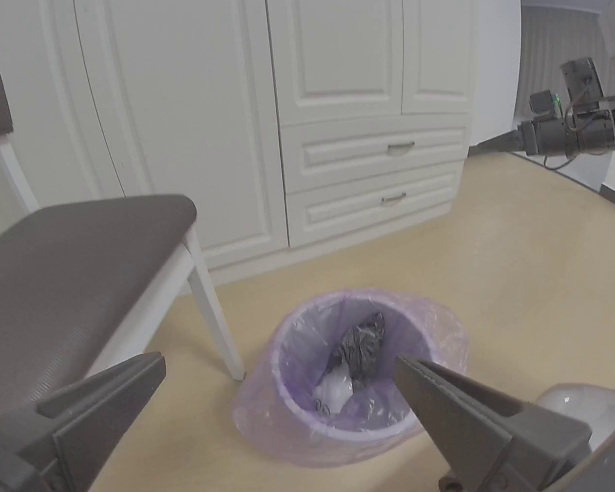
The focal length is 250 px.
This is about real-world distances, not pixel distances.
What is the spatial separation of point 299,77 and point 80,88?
0.49 m

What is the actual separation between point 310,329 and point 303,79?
0.55 meters

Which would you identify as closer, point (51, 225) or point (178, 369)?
point (51, 225)

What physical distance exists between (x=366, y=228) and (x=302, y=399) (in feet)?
2.24

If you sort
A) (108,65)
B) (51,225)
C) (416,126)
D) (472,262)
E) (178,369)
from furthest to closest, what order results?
(472,262) → (416,126) → (178,369) → (108,65) → (51,225)

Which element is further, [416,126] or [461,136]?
[461,136]

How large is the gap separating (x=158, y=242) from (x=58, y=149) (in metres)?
0.47

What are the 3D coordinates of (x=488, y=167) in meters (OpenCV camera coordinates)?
(1.352, -0.553, 1.623)

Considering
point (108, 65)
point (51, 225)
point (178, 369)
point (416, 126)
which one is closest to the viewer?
point (51, 225)

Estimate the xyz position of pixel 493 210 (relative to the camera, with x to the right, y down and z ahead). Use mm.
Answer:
(934, -164, 1116)

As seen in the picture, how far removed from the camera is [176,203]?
27.2 cm

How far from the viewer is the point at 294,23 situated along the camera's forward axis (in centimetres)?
44.8

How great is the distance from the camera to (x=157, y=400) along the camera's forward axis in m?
0.47

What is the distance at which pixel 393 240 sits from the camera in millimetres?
949

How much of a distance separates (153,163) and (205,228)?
216 millimetres

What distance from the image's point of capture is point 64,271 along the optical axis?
16.9 centimetres

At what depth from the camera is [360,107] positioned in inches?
24.93

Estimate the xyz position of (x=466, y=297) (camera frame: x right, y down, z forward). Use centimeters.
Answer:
(47.9, 15.8, 69.9)

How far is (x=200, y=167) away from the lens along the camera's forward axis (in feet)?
1.79

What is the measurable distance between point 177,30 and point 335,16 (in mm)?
368

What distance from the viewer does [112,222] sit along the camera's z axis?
0.24 metres

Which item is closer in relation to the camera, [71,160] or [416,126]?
[71,160]

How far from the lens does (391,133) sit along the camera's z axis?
716 millimetres
